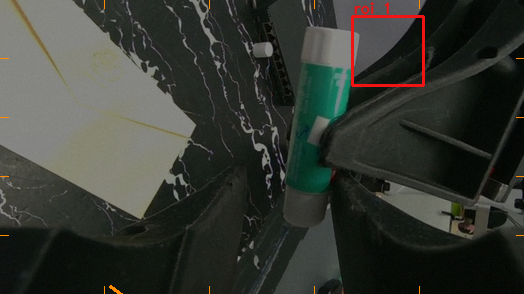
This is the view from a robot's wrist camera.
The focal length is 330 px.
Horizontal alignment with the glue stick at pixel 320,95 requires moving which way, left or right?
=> right
